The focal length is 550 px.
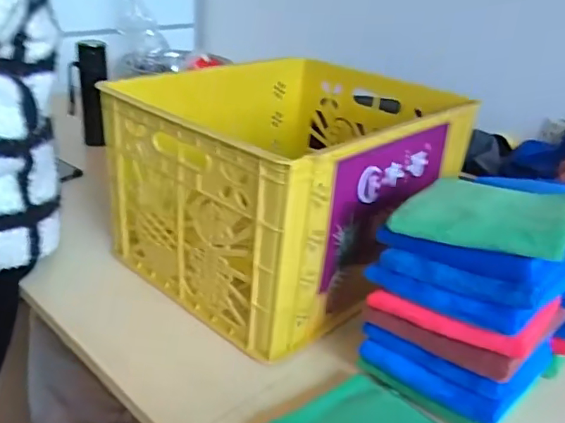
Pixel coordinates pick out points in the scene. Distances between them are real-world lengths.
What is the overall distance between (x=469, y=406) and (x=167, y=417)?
336 mm

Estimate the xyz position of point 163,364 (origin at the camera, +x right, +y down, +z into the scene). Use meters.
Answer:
(-0.155, 0.200, 0.704)

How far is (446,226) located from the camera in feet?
1.88

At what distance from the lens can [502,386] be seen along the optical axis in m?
0.59

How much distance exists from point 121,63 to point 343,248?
1347 mm

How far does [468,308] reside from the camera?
58.1 cm

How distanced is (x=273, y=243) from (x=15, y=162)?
0.40 metres

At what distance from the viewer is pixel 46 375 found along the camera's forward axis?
1.42m

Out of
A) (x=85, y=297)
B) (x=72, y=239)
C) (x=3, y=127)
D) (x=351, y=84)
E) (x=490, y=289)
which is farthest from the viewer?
(x=351, y=84)

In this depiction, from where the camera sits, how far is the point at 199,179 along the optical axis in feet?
2.31

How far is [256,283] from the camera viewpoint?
0.69m

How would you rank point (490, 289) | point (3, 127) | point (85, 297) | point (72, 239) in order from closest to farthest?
point (490, 289)
point (3, 127)
point (85, 297)
point (72, 239)

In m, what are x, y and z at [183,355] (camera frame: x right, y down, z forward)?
(-0.133, 0.193, 0.724)

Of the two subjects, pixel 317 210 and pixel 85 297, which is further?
pixel 85 297

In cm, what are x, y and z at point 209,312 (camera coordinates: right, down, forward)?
(-10.6, 14.7, 78.5)

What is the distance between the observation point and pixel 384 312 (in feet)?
2.10

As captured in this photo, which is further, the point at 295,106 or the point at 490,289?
the point at 295,106

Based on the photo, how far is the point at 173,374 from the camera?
2.247 feet

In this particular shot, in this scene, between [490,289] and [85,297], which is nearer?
[490,289]

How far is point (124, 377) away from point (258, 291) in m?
0.20

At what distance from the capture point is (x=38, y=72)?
0.81 meters

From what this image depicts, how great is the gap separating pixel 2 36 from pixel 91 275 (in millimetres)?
388

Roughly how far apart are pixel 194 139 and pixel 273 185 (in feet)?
0.45
